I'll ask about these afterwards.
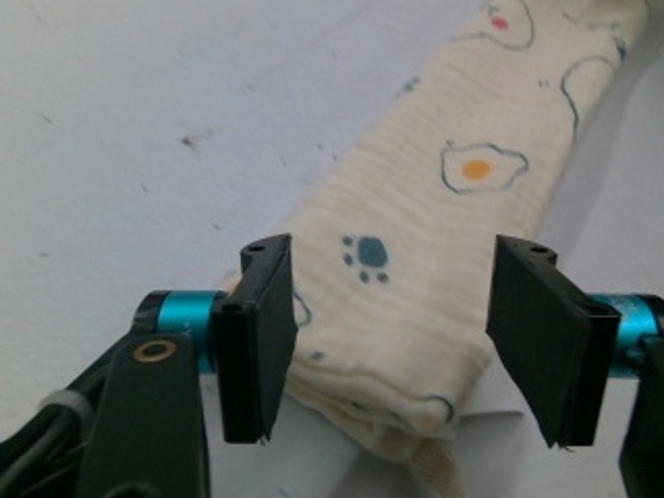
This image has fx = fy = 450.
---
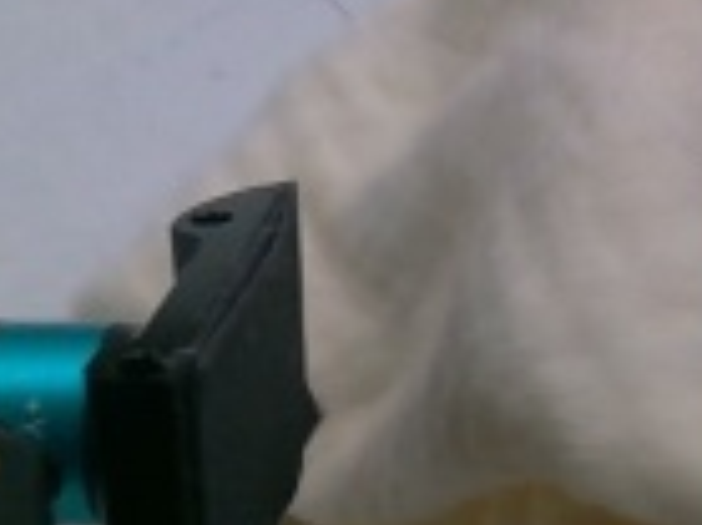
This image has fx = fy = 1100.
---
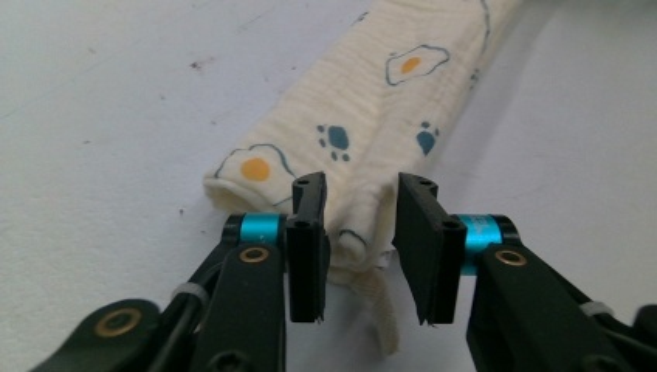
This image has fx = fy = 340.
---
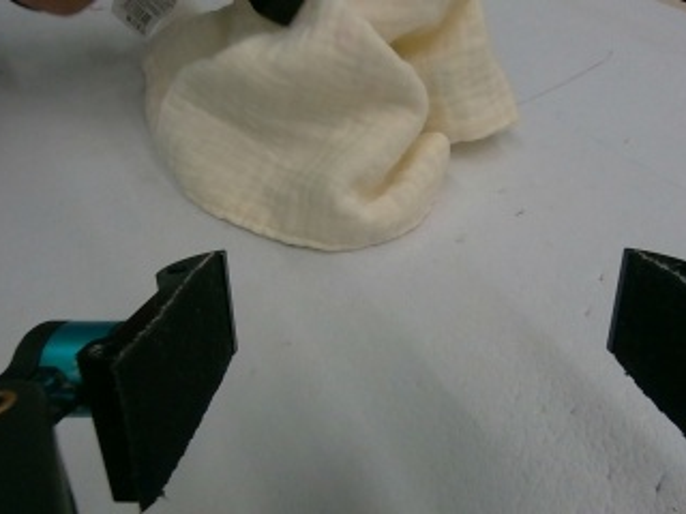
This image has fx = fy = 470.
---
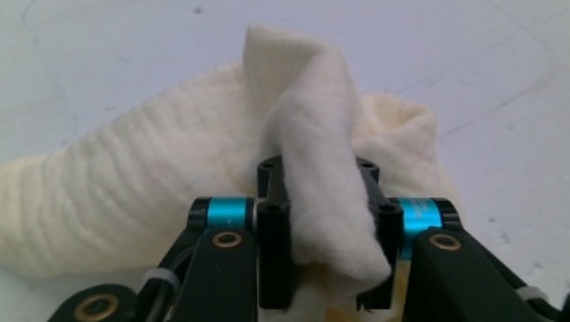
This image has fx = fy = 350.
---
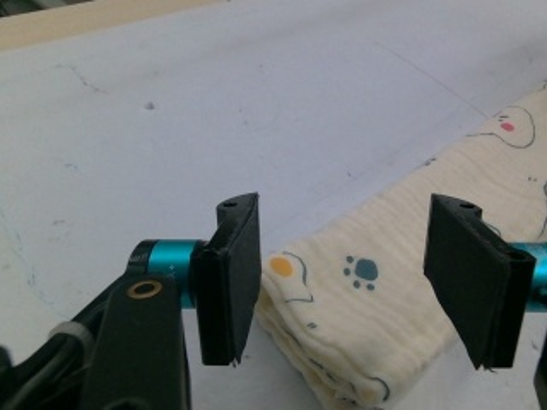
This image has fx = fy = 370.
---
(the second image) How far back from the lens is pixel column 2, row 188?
18.4 cm
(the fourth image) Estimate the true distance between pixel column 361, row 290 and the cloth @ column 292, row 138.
6.7 cm
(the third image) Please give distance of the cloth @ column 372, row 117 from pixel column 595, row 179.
11.0 cm
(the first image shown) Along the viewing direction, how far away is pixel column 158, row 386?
6.1 cm
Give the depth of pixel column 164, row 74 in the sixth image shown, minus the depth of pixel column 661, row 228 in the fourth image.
6.6 cm
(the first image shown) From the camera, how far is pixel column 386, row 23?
23.9 cm
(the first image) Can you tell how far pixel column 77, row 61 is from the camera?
20.4 cm
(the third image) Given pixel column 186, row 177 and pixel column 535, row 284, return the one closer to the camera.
pixel column 535, row 284
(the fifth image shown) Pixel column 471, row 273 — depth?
6.2 cm
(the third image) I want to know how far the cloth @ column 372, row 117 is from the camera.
15.4 cm
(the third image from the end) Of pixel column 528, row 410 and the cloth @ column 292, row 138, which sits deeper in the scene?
the cloth @ column 292, row 138
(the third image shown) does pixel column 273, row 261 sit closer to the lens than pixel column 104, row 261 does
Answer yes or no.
yes
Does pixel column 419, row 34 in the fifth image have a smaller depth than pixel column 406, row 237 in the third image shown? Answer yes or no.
no
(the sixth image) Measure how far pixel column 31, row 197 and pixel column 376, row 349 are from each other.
17.4 cm
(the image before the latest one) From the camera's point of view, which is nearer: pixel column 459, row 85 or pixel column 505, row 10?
pixel column 459, row 85
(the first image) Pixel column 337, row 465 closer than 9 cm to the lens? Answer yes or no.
no
